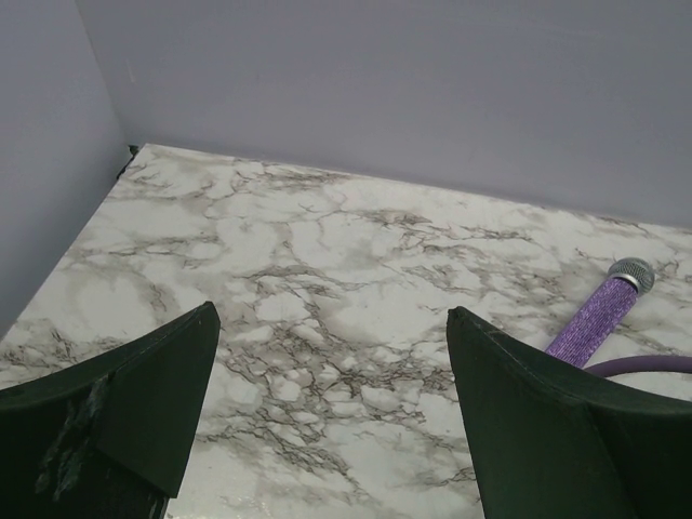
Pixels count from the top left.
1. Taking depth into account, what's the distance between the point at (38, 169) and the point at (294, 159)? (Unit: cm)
32.1 centimetres
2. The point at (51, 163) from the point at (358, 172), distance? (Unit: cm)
Best guess: 39.7 centimetres.
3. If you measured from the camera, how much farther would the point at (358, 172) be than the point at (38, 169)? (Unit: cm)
Looks like 16.0 centimetres.
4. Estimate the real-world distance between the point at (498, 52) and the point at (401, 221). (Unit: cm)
About 23.5 centimetres.
